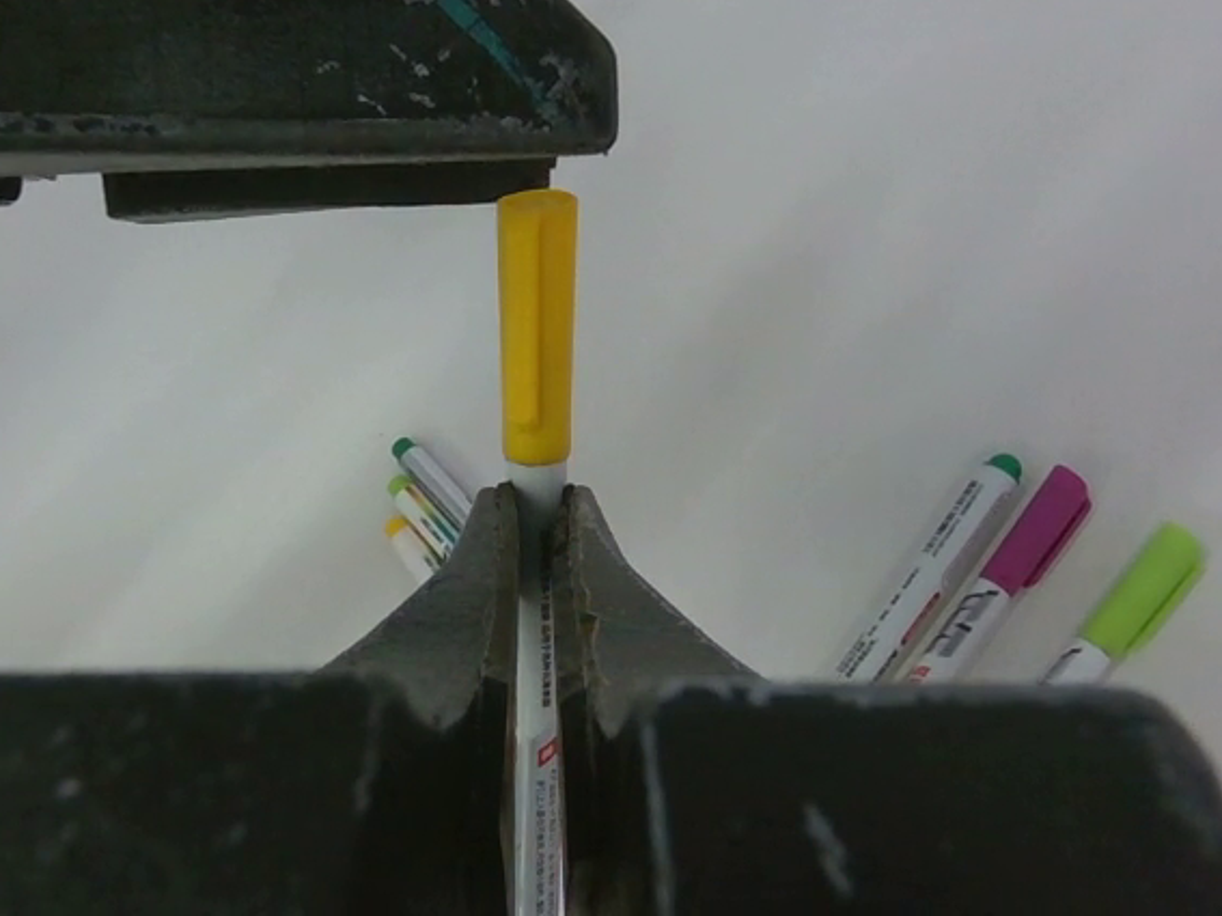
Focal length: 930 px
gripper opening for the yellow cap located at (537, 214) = 11 mm.
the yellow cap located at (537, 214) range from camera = 137 mm.
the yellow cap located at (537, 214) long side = 41 mm.
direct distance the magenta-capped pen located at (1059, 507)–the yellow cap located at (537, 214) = 209 mm.
